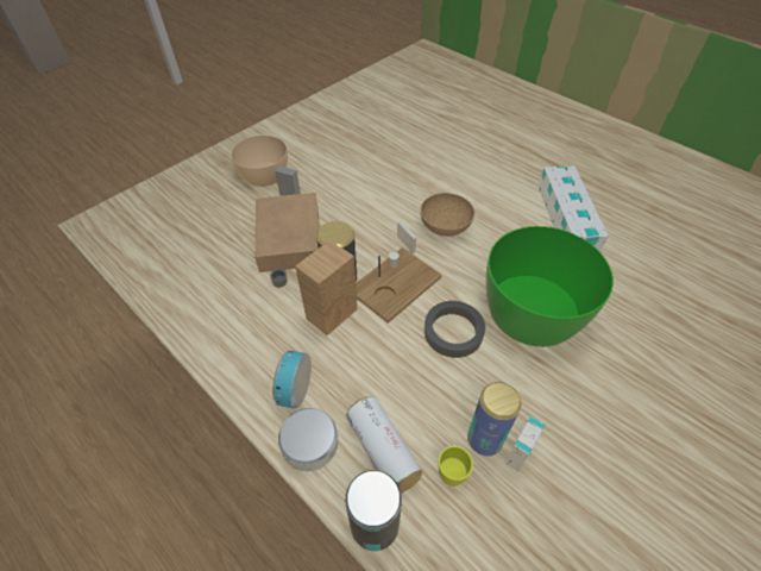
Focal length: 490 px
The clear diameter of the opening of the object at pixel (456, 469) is 0.04 m.
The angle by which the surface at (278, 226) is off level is 0 deg.
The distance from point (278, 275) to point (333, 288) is 0.19 m.
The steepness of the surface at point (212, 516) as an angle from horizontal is 0 deg.
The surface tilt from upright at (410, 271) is 90 deg.
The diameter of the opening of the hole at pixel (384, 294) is 0.04 m.
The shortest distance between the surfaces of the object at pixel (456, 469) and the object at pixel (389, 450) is 0.02 m.
